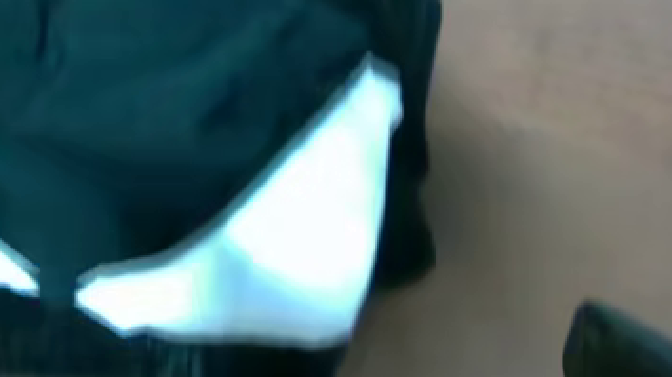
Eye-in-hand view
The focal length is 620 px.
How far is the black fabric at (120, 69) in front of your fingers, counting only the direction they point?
Close to 11.8 centimeters.
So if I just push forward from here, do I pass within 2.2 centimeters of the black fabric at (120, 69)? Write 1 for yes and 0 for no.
0
